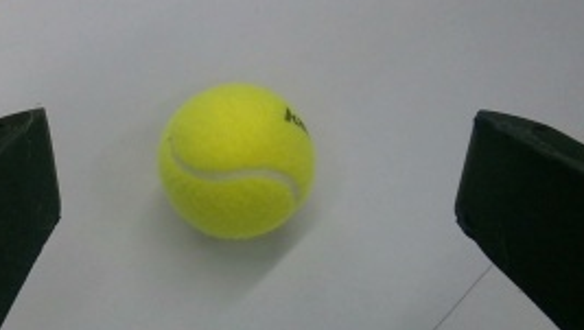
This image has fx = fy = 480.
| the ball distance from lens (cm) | 17 |
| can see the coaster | no |
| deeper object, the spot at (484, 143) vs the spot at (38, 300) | spot at (38, 300) |
